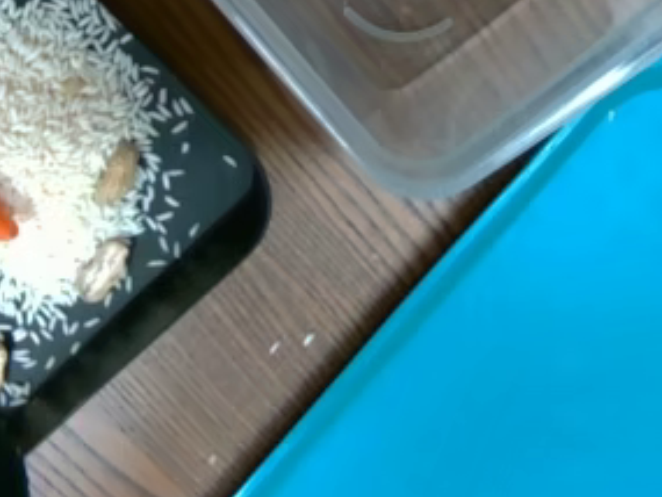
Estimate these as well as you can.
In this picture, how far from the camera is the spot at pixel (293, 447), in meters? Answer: 0.314 meters
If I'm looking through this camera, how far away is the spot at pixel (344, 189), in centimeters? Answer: 28.2 centimeters
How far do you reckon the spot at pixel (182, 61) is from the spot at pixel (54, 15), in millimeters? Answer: 44 millimeters
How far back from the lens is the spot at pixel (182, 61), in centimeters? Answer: 26.8 centimeters
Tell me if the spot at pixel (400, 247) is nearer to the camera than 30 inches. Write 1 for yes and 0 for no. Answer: 1
